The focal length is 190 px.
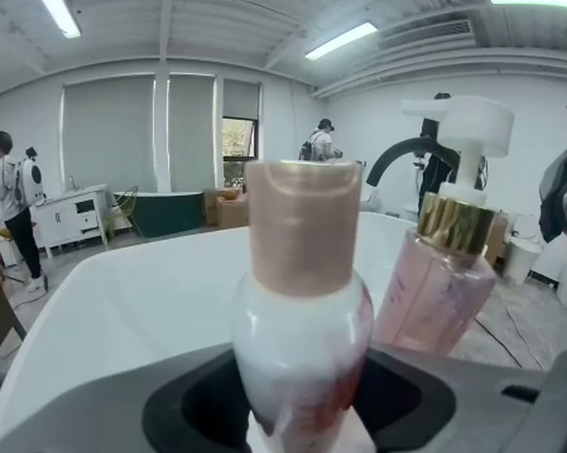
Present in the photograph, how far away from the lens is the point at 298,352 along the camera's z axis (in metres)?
0.067

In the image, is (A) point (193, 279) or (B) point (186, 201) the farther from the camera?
(B) point (186, 201)

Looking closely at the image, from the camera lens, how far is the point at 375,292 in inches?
44.53

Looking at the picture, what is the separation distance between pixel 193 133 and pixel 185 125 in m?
0.209

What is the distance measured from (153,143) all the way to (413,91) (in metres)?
4.402

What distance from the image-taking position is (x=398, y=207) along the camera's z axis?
3043 millimetres

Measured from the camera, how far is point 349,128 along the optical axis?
3.723m

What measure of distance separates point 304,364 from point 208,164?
396.7cm

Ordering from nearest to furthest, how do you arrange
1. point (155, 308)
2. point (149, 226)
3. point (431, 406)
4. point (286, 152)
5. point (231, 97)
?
point (431, 406)
point (155, 308)
point (149, 226)
point (231, 97)
point (286, 152)

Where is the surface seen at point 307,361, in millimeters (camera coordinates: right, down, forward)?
(9, 56, 67)

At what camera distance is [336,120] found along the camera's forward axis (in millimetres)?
3999

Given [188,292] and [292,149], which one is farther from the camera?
[292,149]

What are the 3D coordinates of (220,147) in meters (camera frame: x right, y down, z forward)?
(-1.208, -1.528, 3.499)

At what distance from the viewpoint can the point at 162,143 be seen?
2956mm

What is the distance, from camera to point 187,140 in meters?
3.204

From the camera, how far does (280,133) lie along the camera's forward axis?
155.06 inches

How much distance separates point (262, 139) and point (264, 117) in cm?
45.0
